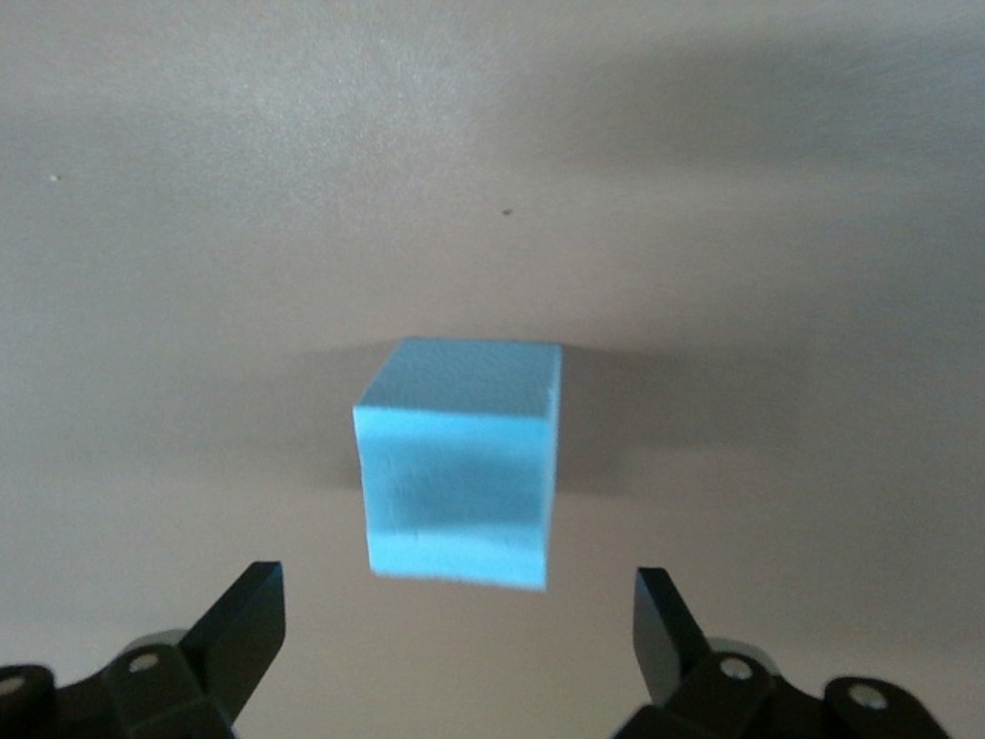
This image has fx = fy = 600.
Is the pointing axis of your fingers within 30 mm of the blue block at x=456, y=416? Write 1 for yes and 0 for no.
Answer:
0
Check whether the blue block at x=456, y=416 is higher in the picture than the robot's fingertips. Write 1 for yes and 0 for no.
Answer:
1
